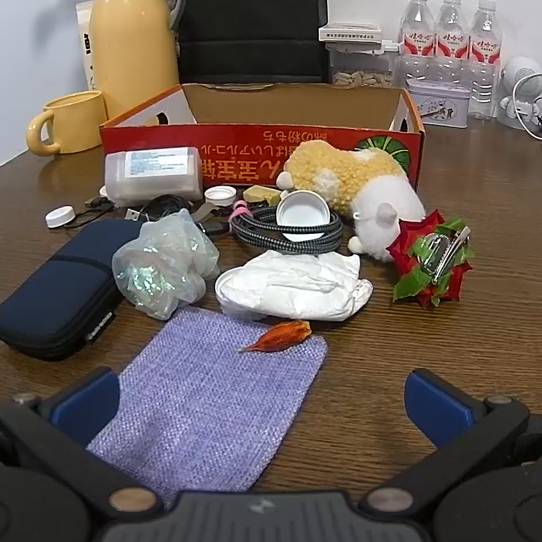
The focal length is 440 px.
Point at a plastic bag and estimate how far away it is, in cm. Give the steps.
Pixel: (162, 269)
Edges: (126, 297), (205, 235)
Span in the image = √((205 − 126)² + (297 − 235)²) = 100 px
True span ≈ 6.2 cm
Depth = focal length × true span ÷ span in the image = 440 × 6.2 ÷ 100 = 27.3 cm
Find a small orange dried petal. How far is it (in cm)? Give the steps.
Pixel: (284, 336)
Edges: (253, 350), (308, 323)
Span in the image = √((308 − 253)² + (350 − 323)²) = 61 px
True span ≈ 3.5 cm
Depth = focal length × true span ÷ span in the image = 440 × 3.5 ÷ 61 = 25.2 cm
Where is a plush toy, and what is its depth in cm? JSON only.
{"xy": [366, 187], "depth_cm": 33.0}
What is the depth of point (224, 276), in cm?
26.4
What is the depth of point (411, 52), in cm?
66.5
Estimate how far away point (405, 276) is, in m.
0.267
